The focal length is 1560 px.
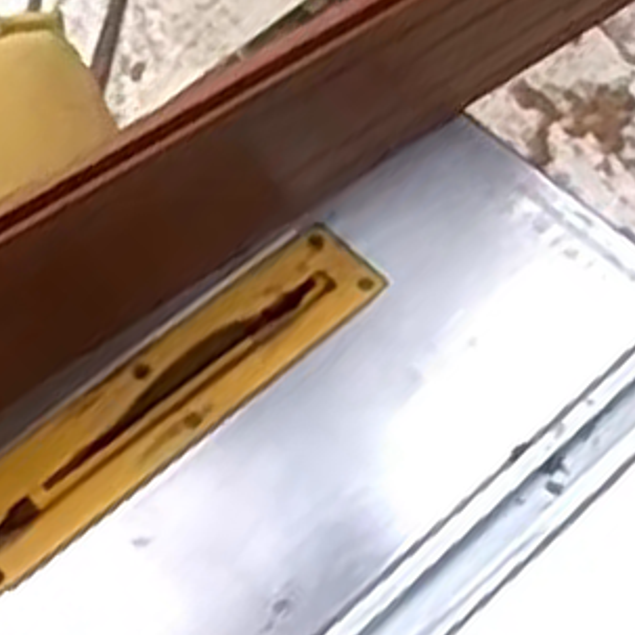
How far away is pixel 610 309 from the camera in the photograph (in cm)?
74.7

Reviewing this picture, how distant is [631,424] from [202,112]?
245mm

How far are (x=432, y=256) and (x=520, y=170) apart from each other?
0.236 ft

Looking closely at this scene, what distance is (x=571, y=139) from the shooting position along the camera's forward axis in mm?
1145

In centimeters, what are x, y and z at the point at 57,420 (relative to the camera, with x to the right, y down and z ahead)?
(-11.4, 4.5, 67.9)

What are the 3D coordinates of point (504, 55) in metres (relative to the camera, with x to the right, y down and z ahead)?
(0.092, -0.129, 0.778)

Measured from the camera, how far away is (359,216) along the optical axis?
75.8 cm

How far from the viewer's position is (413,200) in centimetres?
77.1

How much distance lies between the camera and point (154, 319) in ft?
2.340

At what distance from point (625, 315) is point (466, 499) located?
0.127 m

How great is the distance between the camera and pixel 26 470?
66.5cm

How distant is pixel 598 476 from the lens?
27.64 inches

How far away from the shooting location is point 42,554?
64.9 centimetres

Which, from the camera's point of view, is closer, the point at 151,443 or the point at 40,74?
the point at 151,443

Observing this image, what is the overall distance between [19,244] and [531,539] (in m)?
0.255

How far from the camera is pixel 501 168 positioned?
2.583ft

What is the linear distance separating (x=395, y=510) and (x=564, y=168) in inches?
20.25

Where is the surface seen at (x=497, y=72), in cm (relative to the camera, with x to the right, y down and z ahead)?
(9.0, -12.3, 78.8)

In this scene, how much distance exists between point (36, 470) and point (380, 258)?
0.195 m

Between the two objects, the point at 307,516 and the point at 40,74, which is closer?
the point at 307,516
